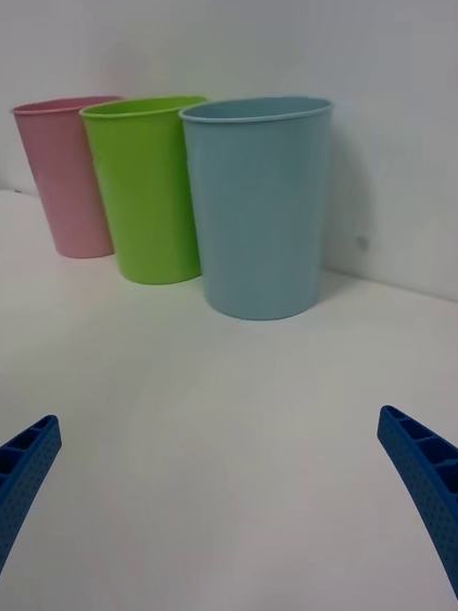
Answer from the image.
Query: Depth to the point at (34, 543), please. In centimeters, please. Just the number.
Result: 28.8
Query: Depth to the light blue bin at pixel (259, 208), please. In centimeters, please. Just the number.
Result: 43.7
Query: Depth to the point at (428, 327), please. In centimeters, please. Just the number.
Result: 47.8
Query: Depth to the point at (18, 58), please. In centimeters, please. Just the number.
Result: 77.9
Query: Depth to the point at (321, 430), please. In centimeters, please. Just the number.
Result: 36.1
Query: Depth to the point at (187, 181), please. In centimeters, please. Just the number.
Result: 53.3
